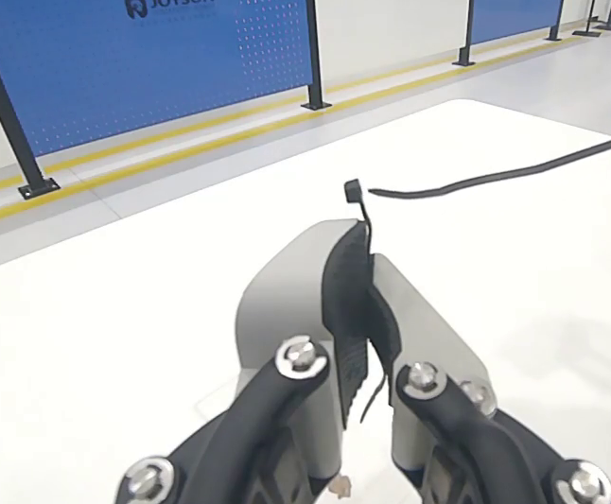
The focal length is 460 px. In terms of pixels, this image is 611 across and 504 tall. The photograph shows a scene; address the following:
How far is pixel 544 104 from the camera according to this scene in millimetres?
2311

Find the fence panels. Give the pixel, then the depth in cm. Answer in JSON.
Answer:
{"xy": [123, 12], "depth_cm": 177.5}

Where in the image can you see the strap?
(547,165)

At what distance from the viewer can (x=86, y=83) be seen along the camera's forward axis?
1.79 meters

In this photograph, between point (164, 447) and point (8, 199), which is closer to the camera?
point (164, 447)

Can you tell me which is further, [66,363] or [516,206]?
[516,206]

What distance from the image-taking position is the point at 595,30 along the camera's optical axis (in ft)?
12.00

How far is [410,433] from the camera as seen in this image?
3.38 inches

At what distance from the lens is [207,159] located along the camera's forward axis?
2.01 m

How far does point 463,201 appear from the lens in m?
0.45

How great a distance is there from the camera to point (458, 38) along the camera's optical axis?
9.567ft

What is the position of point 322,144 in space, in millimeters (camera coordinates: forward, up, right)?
(2073, 493, 85)

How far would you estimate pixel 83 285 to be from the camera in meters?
0.40

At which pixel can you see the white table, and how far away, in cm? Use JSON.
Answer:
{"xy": [29, 464], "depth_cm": 25.9}

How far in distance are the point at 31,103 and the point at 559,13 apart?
12.232 ft

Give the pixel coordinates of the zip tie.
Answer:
[364,218]

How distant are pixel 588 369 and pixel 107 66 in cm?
197.9

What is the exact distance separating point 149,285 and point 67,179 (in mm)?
1736

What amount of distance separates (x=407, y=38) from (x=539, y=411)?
284.8 centimetres

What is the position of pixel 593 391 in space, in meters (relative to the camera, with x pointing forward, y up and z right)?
(0.254, -0.085, 0.174)

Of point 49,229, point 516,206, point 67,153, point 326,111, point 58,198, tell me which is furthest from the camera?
point 326,111
